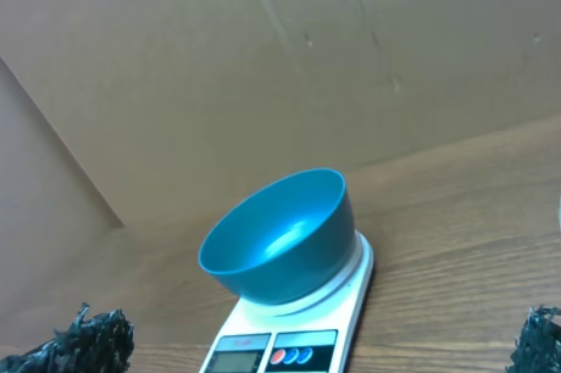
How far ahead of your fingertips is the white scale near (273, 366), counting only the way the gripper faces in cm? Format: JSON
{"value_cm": 17.9}

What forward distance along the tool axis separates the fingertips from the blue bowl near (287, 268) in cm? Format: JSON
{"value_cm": 21.0}

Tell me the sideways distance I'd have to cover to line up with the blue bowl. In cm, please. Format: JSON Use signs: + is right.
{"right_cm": -3.7}

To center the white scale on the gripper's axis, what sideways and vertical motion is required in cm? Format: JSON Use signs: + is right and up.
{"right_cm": -4.9, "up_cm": -21.1}

